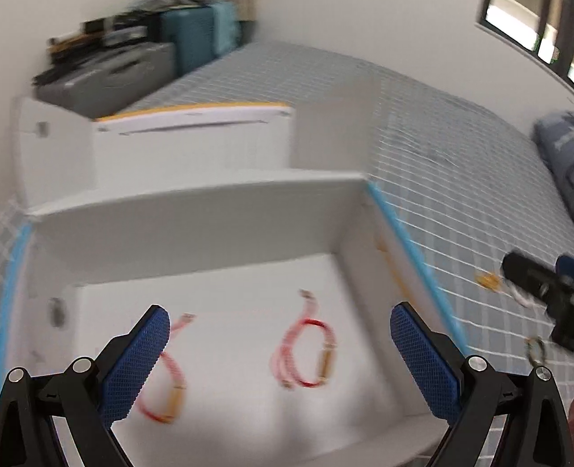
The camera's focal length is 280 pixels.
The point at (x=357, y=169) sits 274 millimeters from the camera.
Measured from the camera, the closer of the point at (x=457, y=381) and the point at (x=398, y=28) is the point at (x=457, y=381).
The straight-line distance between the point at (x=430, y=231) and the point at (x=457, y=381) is 397 millimeters.
